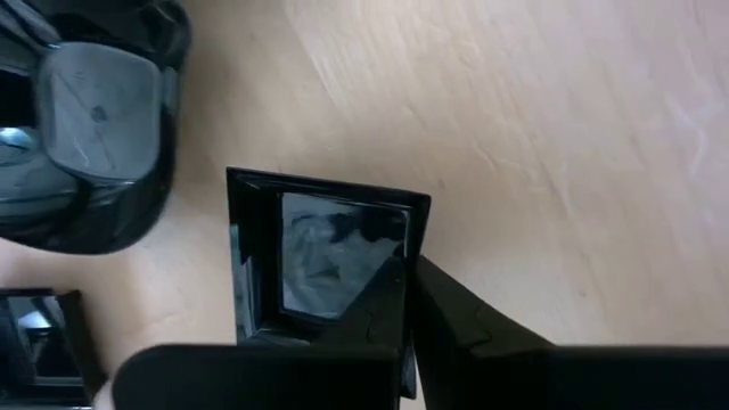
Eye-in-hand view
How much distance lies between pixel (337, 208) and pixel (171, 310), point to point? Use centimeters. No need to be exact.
9 cm.
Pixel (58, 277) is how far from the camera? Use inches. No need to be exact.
6 in.
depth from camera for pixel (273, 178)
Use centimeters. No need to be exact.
11 cm.
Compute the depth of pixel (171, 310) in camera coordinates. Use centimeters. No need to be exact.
15 cm.
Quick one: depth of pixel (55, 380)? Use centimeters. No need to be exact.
15 cm.
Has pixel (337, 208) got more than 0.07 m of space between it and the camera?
Yes.
